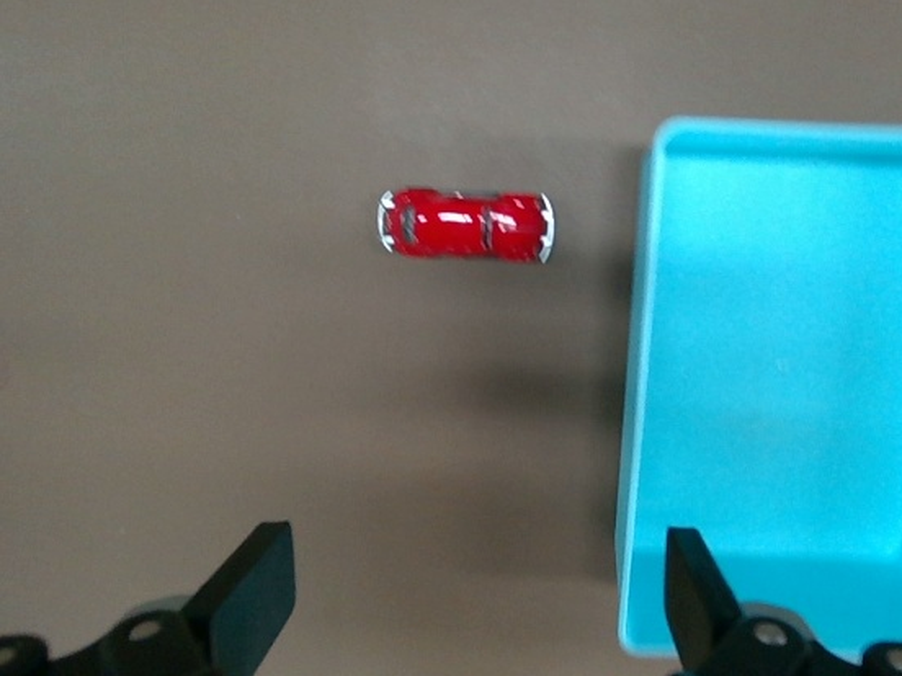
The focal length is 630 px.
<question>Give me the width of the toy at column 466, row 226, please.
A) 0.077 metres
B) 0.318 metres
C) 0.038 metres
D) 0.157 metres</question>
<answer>C) 0.038 metres</answer>
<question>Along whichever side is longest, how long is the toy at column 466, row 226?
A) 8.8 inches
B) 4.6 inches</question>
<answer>B) 4.6 inches</answer>
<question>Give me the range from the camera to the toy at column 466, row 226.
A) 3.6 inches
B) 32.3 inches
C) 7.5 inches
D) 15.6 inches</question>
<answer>D) 15.6 inches</answer>
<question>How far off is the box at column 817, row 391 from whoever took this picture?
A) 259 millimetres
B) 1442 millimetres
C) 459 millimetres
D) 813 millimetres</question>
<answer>C) 459 millimetres</answer>
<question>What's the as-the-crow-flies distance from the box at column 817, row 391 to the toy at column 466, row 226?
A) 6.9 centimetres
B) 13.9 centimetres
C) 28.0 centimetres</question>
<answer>C) 28.0 centimetres</answer>
